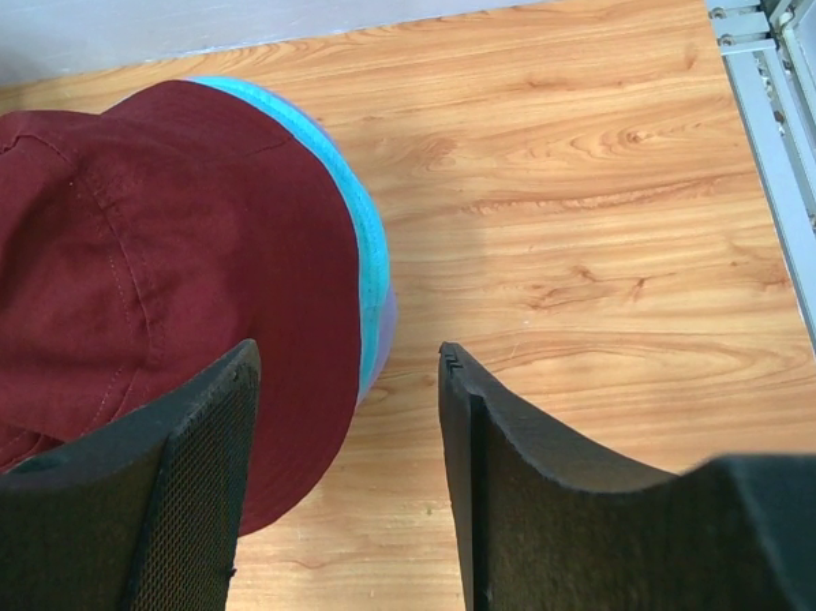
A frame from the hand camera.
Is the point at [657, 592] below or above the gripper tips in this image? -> below
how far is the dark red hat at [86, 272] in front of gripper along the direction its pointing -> 54mm
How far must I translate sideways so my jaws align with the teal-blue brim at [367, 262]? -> 2mm to the right
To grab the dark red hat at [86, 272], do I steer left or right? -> left
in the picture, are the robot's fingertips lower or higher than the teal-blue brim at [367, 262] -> lower
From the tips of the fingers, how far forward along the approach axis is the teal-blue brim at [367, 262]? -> 123mm
